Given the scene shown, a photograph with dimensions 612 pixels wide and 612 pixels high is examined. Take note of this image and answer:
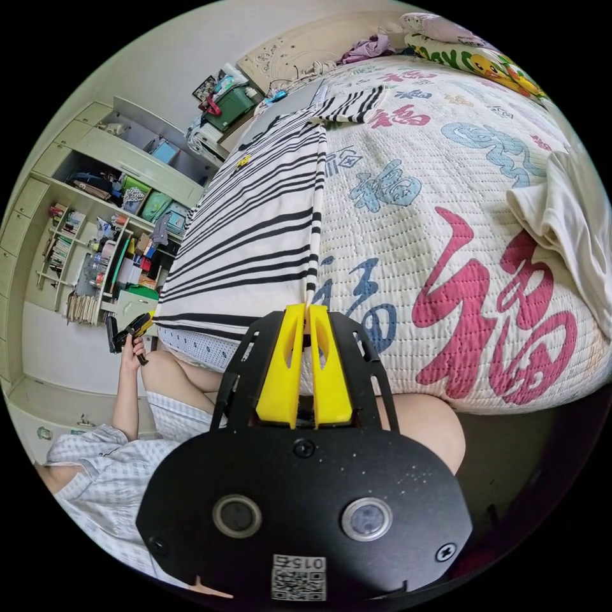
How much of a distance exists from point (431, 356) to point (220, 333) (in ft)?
1.050

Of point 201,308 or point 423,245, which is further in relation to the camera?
point 201,308

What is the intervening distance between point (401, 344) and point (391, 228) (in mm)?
141

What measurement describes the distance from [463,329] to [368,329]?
0.104 metres

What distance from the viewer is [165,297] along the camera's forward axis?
0.593 meters

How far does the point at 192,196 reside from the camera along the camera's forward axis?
2.369m

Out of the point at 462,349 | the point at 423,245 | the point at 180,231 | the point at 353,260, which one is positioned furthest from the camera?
the point at 180,231

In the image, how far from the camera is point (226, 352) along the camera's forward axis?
1.039 feet

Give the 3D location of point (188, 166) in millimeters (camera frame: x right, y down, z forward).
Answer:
(-2175, -2666, 2292)

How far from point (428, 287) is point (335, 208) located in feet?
0.608

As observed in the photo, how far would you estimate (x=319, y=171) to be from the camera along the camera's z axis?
0.287 meters

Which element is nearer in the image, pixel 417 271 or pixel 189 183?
pixel 417 271

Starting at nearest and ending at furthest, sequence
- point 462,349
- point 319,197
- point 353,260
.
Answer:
point 462,349, point 353,260, point 319,197

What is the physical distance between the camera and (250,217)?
362mm

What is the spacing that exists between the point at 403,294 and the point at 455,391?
0.411 feet

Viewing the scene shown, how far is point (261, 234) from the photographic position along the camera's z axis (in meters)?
0.318

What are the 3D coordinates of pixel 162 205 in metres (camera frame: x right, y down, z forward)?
(-2.228, -1.620, 1.997)

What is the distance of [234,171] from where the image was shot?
562 mm

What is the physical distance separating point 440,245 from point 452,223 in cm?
3.9

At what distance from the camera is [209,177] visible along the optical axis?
2678 mm

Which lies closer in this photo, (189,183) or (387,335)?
(387,335)

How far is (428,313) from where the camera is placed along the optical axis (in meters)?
0.158

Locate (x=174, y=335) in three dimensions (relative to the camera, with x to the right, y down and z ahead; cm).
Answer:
(-41.3, 8.4, 48.2)
